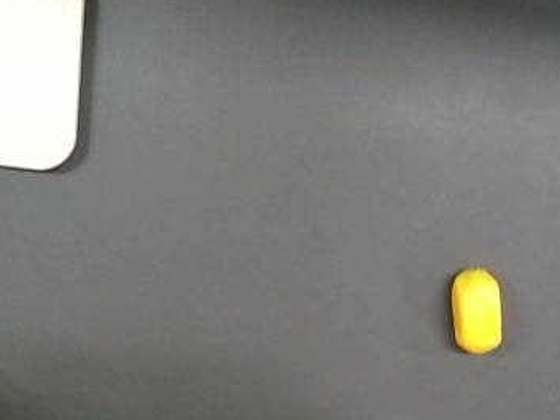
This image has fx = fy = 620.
<question>How far from the camera would you say the point at column 508, row 252 is in centimetres?</question>
<answer>58.7 centimetres</answer>
<question>distance camera the point at column 521, row 212
[centimetres]</question>
<answer>58.5 centimetres</answer>
<question>Let me know the depth of the point at column 315, row 360. [centimetres]</question>
<answer>61.2 centimetres</answer>
<question>distance from camera to the point at column 123, row 183 in centimetres?</question>
<answer>62.9 centimetres</answer>
